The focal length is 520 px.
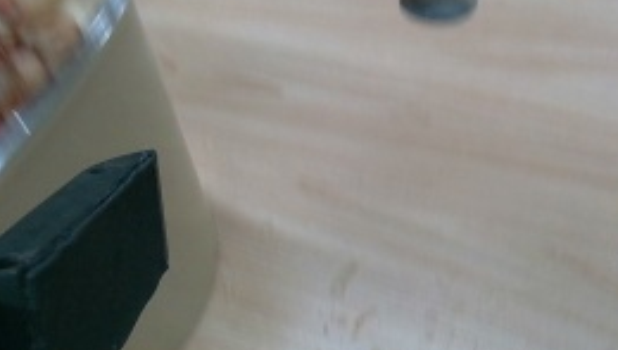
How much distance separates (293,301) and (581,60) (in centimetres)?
20.2

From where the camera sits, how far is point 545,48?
28.1 centimetres

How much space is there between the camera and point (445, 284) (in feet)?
0.704

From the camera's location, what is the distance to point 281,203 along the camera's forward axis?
0.249 meters

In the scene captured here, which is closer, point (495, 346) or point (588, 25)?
point (495, 346)

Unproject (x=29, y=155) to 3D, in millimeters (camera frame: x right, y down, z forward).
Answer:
(-63, -5, 122)

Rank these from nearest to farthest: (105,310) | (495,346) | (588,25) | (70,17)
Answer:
(105,310)
(70,17)
(495,346)
(588,25)

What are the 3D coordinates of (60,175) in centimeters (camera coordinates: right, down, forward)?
(-6.1, 0.0, 13.3)

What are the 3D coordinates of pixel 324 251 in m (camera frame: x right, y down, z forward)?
(0.007, 0.033, 0.232)

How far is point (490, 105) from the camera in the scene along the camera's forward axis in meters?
0.264

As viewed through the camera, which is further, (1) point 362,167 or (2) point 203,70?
(2) point 203,70

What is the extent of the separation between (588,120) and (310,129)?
0.142m

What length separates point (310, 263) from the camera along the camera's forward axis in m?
0.229

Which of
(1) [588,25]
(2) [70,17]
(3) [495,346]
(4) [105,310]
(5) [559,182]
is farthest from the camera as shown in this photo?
(1) [588,25]

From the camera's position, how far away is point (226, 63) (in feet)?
1.020

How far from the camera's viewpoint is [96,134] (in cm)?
14.1

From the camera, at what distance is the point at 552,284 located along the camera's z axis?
0.208 metres

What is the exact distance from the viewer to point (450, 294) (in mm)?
212

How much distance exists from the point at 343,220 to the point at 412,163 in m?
0.045

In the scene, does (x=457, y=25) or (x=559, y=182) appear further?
(x=457, y=25)

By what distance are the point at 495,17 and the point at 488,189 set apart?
0.125 meters

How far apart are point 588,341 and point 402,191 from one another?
0.318 feet

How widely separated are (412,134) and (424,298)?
8.6cm
